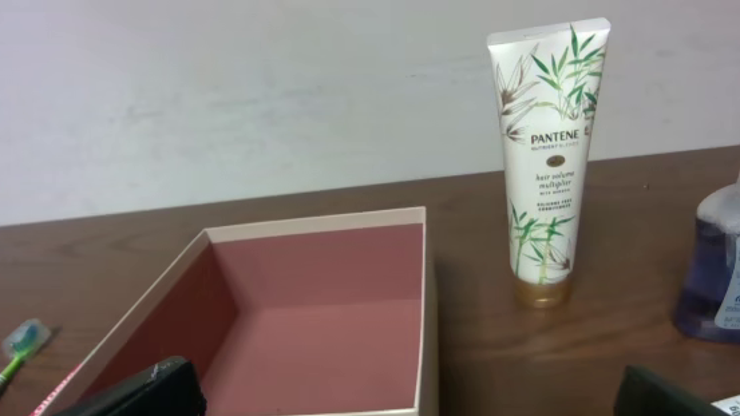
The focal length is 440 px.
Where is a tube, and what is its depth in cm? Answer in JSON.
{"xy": [546, 58], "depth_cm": 26.9}
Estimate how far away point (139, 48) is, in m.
0.548
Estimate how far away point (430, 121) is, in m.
0.571
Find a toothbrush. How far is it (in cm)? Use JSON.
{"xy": [23, 343], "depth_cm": 38.9}
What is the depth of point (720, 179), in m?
0.492
